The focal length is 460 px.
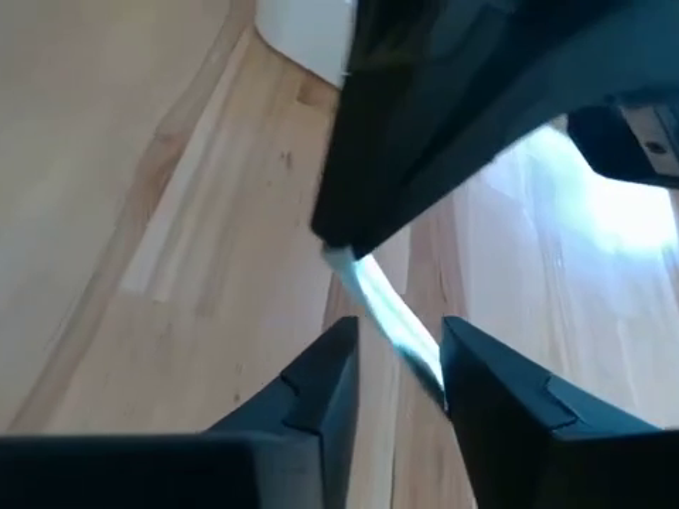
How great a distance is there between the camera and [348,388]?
0.08 m

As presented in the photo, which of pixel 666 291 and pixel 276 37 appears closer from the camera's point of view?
pixel 276 37

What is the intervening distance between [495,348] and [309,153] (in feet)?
0.68

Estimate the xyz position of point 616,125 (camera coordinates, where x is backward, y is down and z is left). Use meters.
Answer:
(-0.145, -0.043, -0.091)

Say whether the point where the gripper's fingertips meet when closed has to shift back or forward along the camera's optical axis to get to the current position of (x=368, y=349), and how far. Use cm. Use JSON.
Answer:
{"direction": "forward", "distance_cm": 11.6}

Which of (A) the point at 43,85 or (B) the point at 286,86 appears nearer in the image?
(A) the point at 43,85

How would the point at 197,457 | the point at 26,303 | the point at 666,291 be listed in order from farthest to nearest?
the point at 666,291, the point at 26,303, the point at 197,457

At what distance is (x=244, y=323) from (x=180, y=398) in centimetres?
4.0

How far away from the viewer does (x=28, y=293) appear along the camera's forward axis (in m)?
0.17

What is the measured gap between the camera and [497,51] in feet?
0.28

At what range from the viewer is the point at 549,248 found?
332 mm

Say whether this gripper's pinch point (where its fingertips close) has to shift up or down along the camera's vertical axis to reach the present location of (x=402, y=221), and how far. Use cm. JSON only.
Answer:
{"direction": "up", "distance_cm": 2.5}

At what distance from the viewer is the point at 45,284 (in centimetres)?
17.8

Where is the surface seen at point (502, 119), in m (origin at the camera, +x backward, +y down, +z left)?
(-0.087, -0.026, -0.032)

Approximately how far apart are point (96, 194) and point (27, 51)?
0.08 meters

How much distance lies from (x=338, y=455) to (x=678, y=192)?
576 millimetres

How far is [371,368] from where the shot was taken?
0.22 metres

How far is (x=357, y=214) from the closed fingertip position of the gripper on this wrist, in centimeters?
3.6

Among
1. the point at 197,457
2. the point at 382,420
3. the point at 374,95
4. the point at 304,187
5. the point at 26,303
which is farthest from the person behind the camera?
the point at 304,187

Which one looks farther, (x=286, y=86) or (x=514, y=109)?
(x=286, y=86)

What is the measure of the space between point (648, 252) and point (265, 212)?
35.5 cm

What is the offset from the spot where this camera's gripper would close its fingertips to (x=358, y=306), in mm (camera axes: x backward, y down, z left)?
(-126, 8, 6)

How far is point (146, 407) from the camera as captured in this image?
17.2cm

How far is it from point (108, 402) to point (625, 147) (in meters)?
0.20

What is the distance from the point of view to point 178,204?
0.22m

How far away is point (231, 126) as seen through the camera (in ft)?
0.83

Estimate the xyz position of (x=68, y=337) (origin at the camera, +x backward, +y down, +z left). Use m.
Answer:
(-0.173, 0.030, 0.099)
